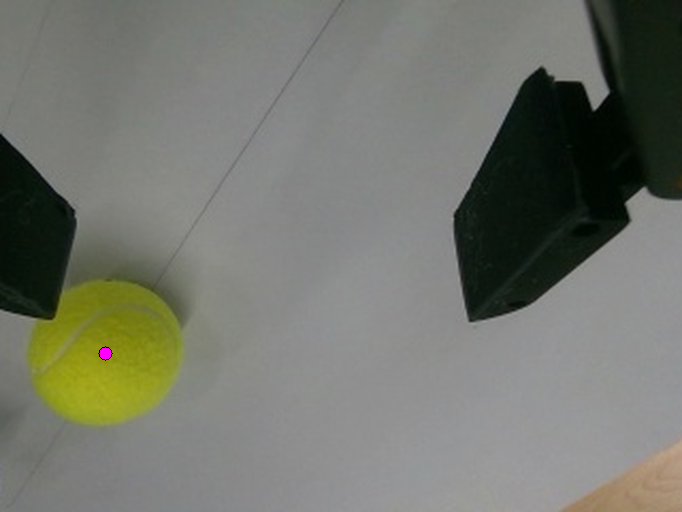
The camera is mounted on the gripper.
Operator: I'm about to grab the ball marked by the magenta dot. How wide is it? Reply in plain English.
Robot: Roughly 2.5 in.
